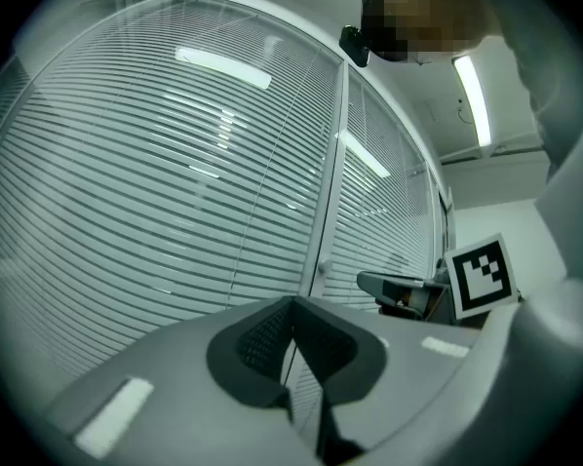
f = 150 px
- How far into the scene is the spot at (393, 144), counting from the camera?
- Depth: 663 mm.
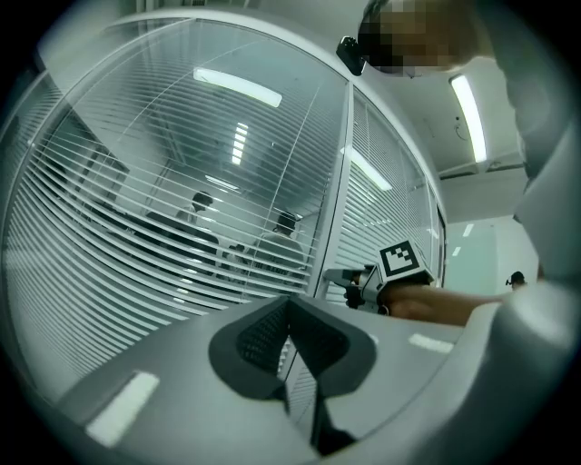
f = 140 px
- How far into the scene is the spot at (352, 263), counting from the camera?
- Depth: 400 mm.
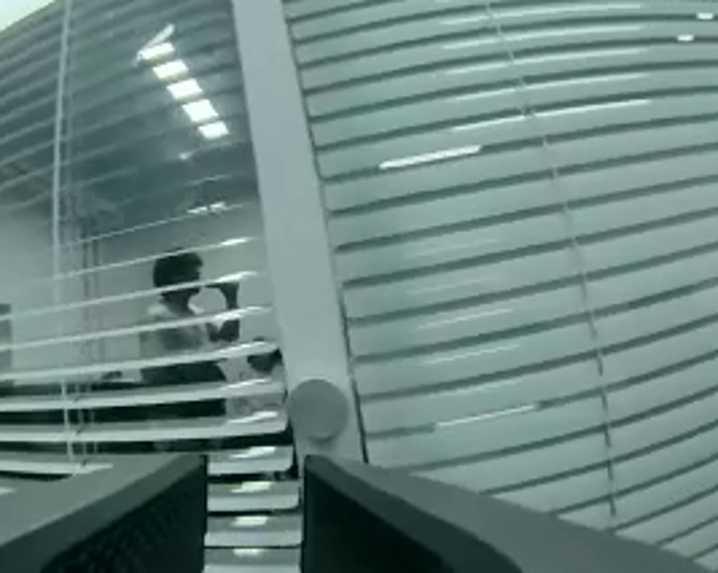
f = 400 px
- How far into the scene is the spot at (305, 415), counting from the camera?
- Depth: 192 mm.
